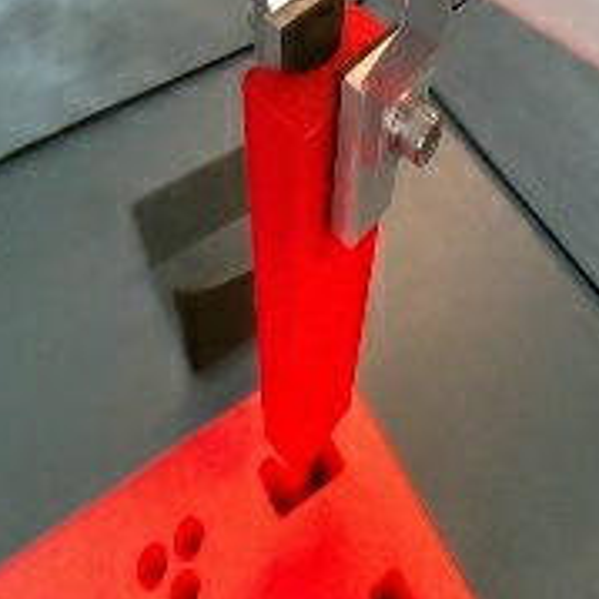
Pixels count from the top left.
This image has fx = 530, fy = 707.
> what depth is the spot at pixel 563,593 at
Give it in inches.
12.0 inches
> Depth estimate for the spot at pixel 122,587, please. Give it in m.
0.259 metres
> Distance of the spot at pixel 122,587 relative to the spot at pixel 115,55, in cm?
36.5 centimetres
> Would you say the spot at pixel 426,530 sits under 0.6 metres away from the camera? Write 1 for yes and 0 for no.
1
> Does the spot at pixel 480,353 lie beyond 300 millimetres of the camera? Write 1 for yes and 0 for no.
1
